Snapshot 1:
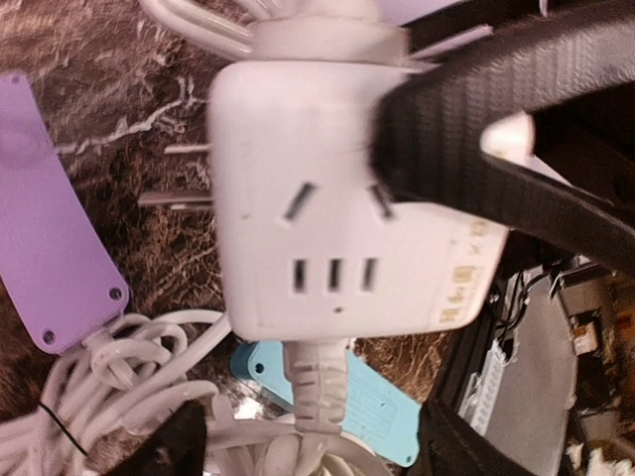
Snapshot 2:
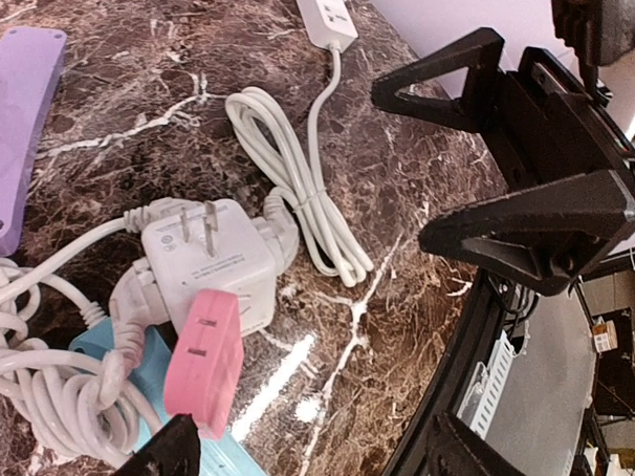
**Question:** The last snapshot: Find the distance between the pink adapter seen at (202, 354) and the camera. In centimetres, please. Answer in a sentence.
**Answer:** The pink adapter seen at (202, 354) sits about 12.0 cm away.

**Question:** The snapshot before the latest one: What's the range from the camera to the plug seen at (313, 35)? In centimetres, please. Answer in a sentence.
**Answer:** The camera is 5.0 cm from the plug seen at (313, 35).

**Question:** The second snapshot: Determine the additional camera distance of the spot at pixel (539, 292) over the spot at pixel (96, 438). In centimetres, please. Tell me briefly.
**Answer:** Something like 3.7 cm.

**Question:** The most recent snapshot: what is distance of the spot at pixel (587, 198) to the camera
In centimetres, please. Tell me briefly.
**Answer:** 10.1 cm or so.

